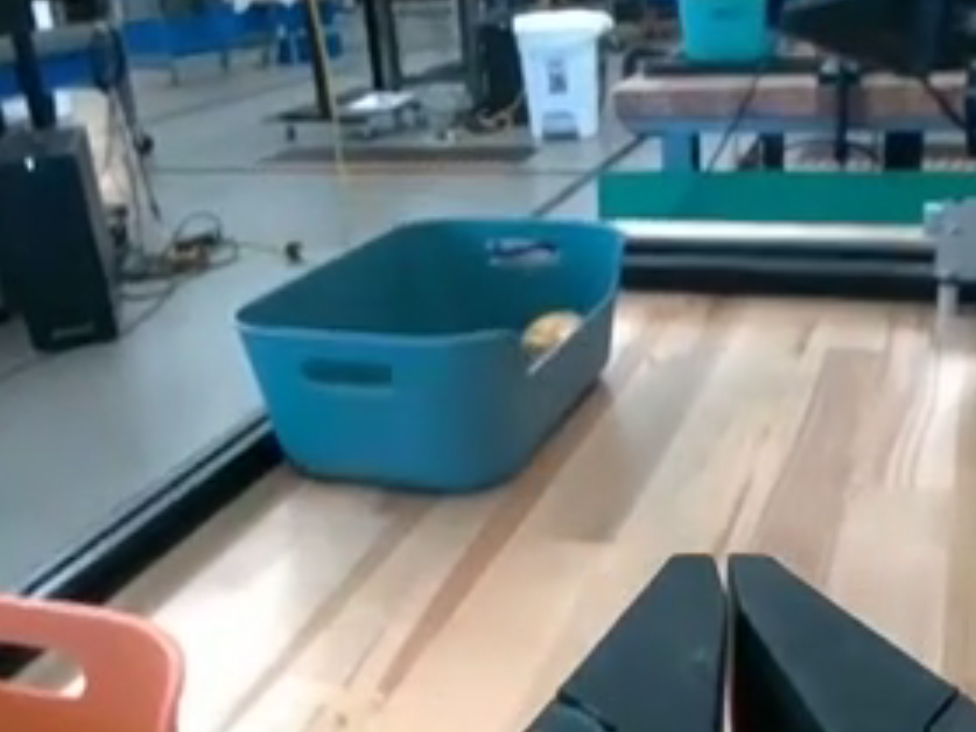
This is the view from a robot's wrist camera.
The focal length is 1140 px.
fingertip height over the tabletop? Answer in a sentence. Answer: The drop is 18.6 cm.
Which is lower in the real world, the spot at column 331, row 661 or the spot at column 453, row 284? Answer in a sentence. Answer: It's the spot at column 331, row 661.
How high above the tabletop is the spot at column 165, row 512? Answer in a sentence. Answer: Its height is 1.8 cm.
